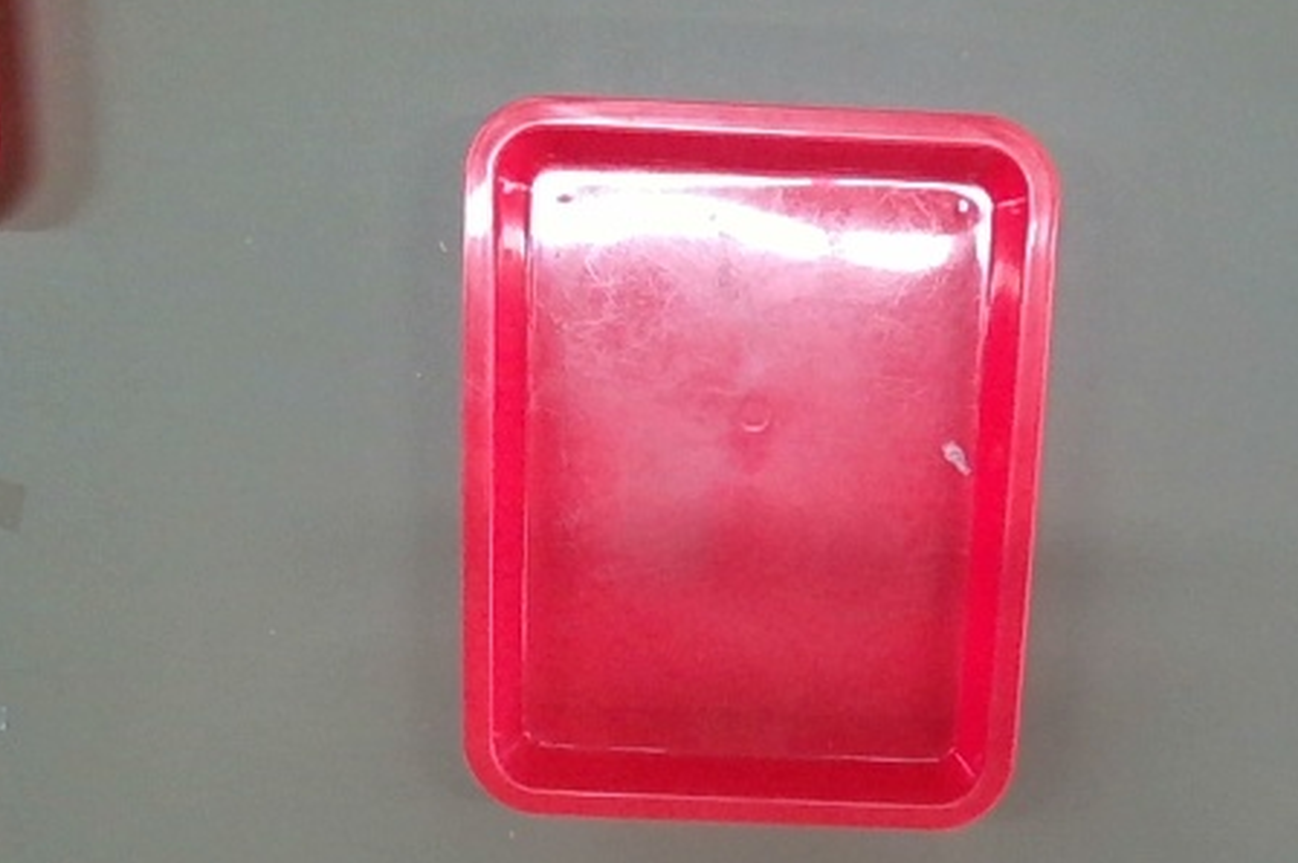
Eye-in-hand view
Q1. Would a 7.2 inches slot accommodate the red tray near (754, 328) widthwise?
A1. No.

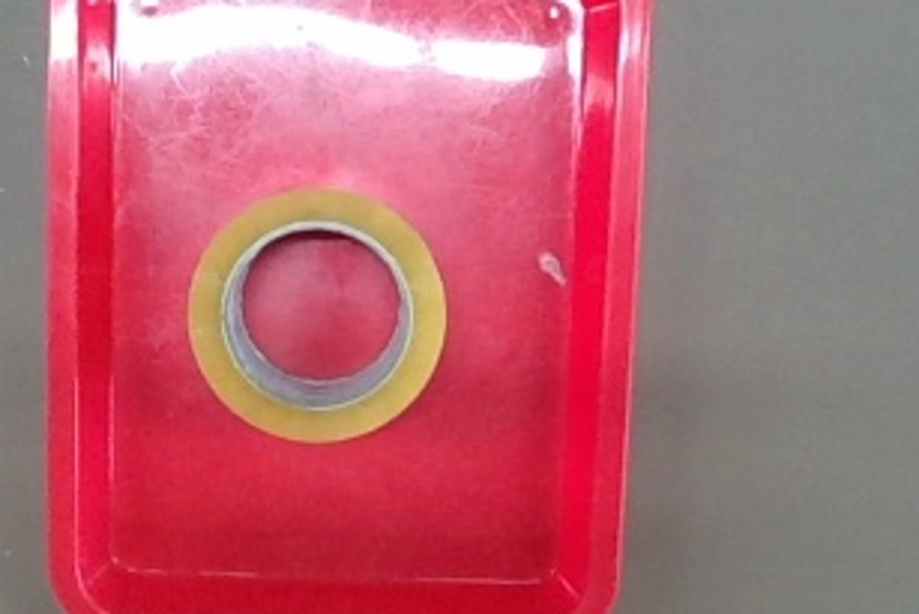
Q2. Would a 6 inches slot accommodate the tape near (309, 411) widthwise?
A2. Yes.

